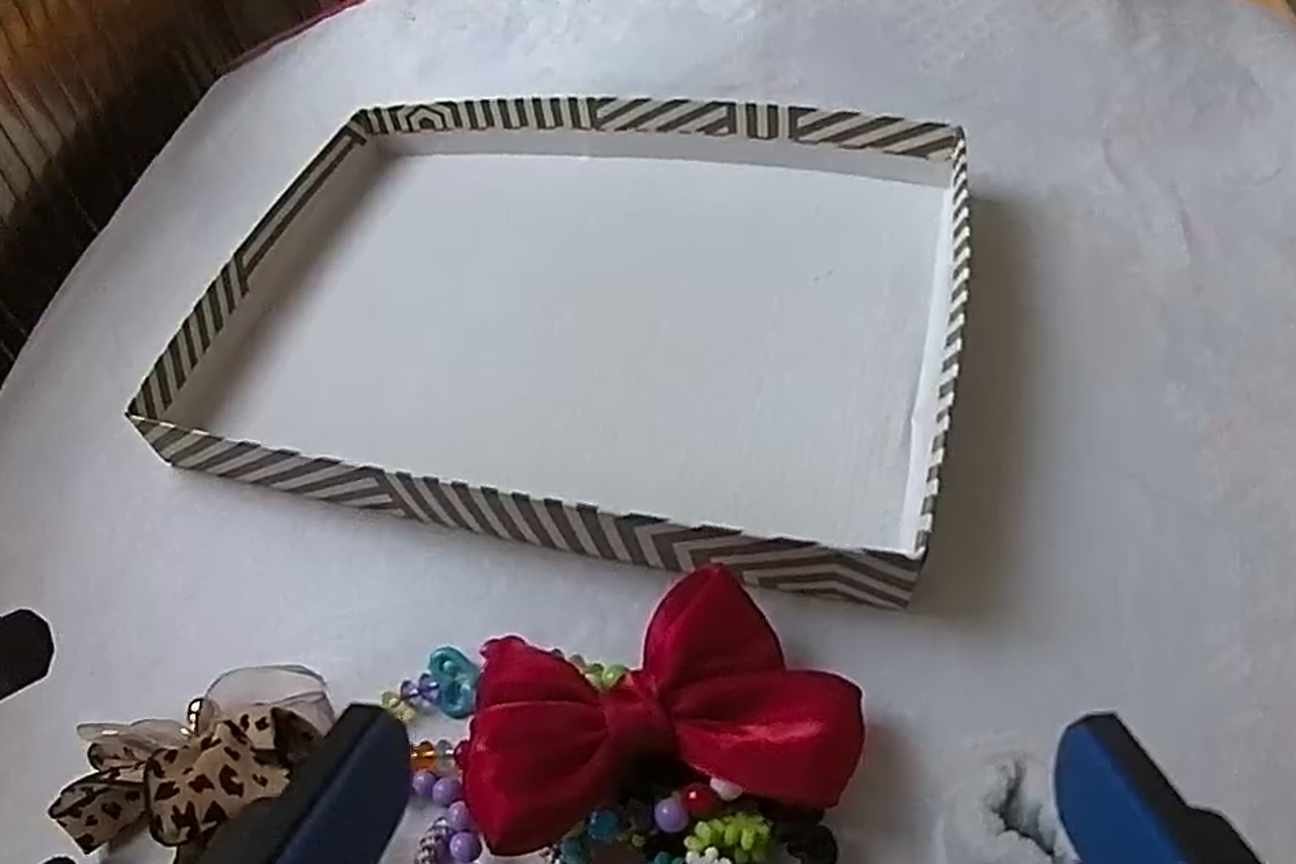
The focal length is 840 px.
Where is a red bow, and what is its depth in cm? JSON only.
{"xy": [552, 748], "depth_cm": 20.9}
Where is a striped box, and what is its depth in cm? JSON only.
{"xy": [864, 576], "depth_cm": 24.4}
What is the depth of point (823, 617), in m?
0.261
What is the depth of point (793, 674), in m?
0.229
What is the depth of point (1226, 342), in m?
0.313
